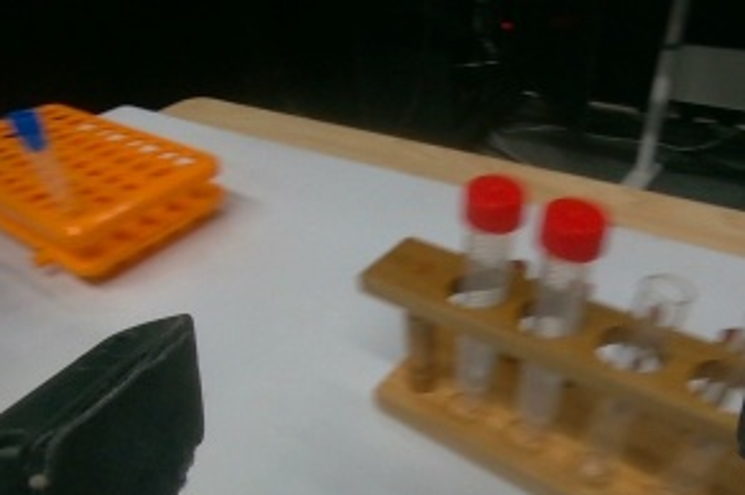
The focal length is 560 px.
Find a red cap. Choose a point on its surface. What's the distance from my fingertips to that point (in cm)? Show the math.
Where the fingertips would meet: pixel (456, 338), depth ≈ 11.2 cm
Red cap: pixel (493, 192), depth ≈ 17.7 cm
Ahead = object depth − fingertip depth = 17.7 − 11.2 = 6.5 cm
Right of the fingertips ≈ 1.7 cm
Down from the fingertips ≈ -4.2 cm
Total distance = √(ahead² + right² + down²) = √(6.5² + 1.7² + (-4.2)²) = 7.9 cm
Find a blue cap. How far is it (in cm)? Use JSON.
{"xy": [24, 121], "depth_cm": 30.6}
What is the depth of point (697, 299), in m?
0.328
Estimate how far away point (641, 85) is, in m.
1.960
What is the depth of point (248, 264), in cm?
38.3
